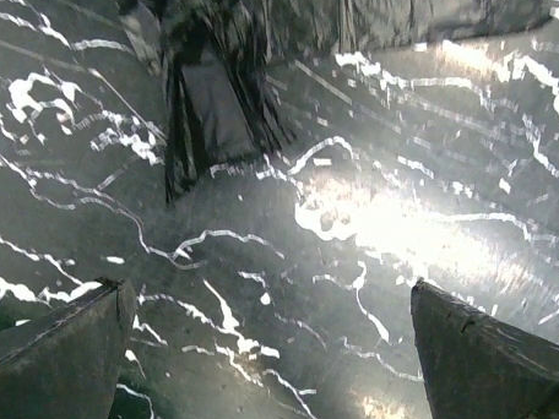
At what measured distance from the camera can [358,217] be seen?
296mm

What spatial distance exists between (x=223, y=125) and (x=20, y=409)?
230 millimetres

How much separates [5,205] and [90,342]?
22.0cm

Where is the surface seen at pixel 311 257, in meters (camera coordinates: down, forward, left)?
(0.030, 0.294, -0.020)

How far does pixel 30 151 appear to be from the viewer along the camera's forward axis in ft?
0.966

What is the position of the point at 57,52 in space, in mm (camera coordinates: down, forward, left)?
(-98, 298, 138)

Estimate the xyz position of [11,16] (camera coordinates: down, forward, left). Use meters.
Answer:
(-0.120, 0.298, 0.166)

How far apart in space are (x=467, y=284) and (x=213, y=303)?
158 mm

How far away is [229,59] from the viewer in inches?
11.71

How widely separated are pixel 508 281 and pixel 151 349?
225mm

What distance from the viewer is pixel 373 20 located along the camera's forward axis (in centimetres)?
30.2

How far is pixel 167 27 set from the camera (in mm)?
297

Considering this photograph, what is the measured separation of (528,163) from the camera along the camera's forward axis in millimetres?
299

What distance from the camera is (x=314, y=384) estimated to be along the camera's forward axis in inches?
11.44

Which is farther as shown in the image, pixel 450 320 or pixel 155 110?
pixel 155 110

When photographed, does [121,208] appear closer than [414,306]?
No

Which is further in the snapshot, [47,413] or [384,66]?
[384,66]

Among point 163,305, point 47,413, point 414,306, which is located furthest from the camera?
point 163,305

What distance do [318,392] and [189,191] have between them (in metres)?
0.147

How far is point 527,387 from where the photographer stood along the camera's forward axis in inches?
3.23

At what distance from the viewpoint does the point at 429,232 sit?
0.972 ft

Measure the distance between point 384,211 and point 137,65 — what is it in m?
0.177

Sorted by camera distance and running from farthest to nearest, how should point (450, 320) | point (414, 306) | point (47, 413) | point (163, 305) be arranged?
point (163, 305) → point (414, 306) → point (450, 320) → point (47, 413)
